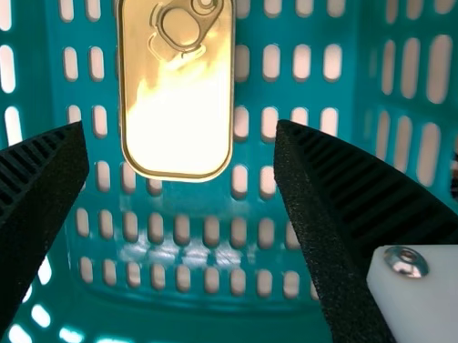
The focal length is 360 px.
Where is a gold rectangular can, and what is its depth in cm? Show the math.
Pixel: (179, 109)
Endpoints: (118, 75), (233, 75)
Apparent span = 233 - 118 = 115 px
True span ≈ 5.9 cm
Depth = focal length * true span / apparent span = 360 * 5.9 / 115 = 18.5 cm
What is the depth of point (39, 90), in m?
0.227
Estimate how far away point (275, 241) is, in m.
0.238
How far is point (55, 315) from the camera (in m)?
0.237
